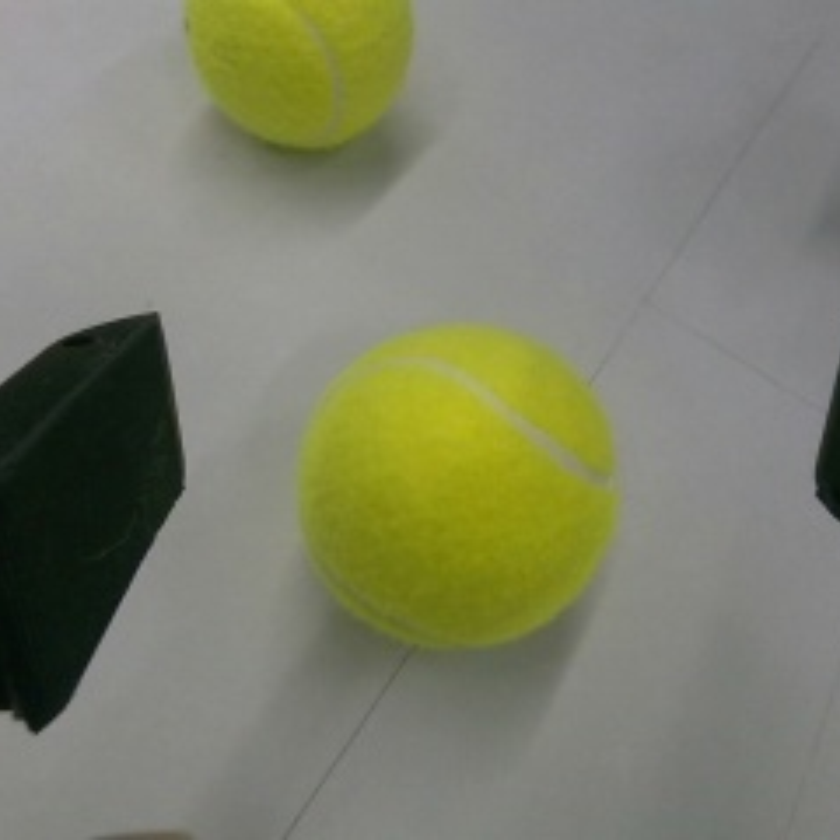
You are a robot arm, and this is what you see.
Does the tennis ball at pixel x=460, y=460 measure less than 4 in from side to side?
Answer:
Yep.
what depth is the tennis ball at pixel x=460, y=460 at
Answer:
0.131 m.
